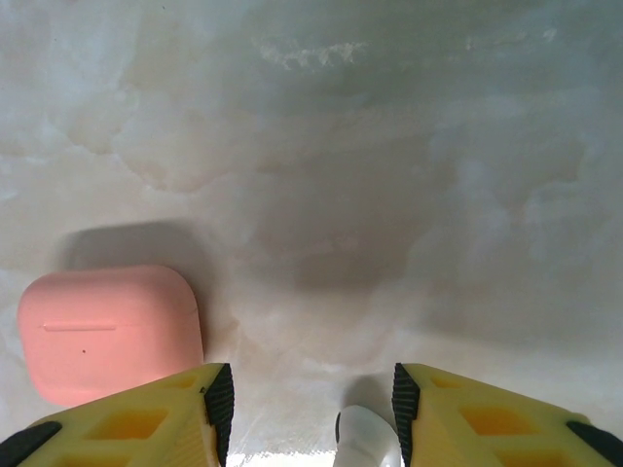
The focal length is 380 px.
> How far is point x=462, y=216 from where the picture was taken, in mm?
102 mm.
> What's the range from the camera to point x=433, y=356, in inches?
Roughly 4.3 in.
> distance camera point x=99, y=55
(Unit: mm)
Close to 122 mm.
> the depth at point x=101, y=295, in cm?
10.8 cm or so.
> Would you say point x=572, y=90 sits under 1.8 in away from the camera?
No
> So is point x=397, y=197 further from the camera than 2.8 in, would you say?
Yes
